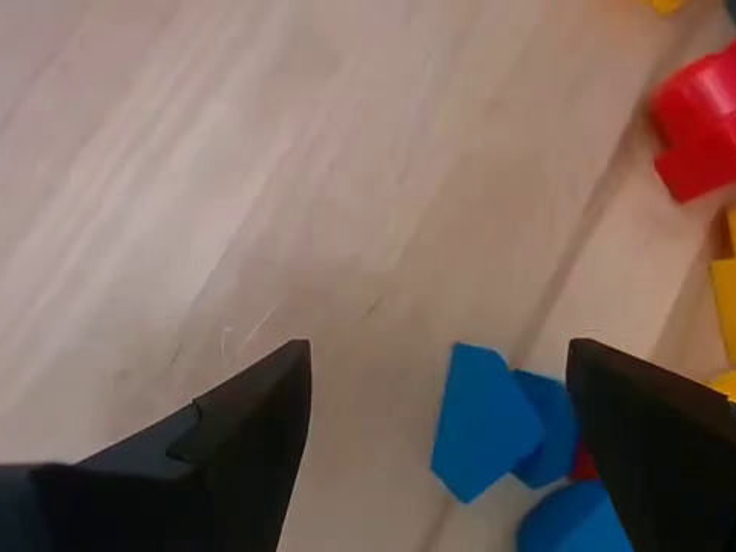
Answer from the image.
* **spatial distance the small blue block located at 486,422 to the spot at 715,178:** 11 centimeters
* **the spot at 715,178 distance to camera:** 16 centimeters
* **Euclidean distance the spot at 134,129 to the spot at 512,186:** 11 centimeters
* **the small blue block located at 486,422 z-depth:** 15 centimeters
* **depth of the spot at 512,186:** 16 centimeters
* **real distance the spot at 471,34 to the spot at 453,476:** 14 centimeters
* **measured depth of the spot at 410,388:** 15 centimeters
